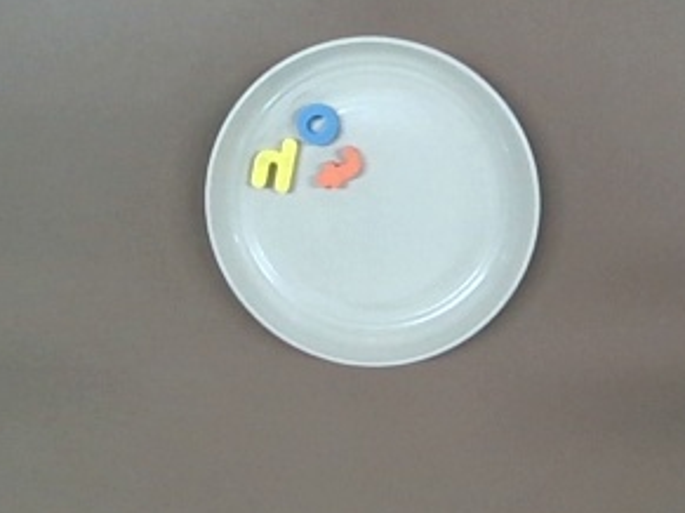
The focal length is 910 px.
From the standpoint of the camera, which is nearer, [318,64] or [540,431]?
[318,64]

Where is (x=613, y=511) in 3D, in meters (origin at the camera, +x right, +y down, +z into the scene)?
(0.180, 0.170, 0.591)

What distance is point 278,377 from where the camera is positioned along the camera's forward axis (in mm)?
599

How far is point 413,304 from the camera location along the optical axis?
0.574 meters

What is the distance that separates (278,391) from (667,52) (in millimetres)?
324

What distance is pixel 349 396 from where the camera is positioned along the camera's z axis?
0.596m

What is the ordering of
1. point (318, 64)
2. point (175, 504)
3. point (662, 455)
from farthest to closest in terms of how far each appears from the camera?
point (175, 504) > point (662, 455) > point (318, 64)

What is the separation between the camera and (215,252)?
1.836 feet

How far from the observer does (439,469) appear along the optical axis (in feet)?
1.965

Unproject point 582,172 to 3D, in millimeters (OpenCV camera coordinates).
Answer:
(148, -51, 548)

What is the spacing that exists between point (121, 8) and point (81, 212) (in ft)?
0.421

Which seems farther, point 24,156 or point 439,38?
point 24,156

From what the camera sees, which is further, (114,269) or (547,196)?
(114,269)

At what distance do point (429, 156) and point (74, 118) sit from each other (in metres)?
0.218

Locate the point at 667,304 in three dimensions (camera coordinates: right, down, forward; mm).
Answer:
(206, 31, 557)

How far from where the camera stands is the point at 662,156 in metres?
0.540

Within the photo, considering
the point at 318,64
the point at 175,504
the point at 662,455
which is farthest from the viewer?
the point at 175,504

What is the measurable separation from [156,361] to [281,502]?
0.125 m

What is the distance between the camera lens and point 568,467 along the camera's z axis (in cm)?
58.7

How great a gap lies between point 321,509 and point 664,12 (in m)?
0.386

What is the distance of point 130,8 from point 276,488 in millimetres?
318

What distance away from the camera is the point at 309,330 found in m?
0.578

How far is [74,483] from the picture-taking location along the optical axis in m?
0.632
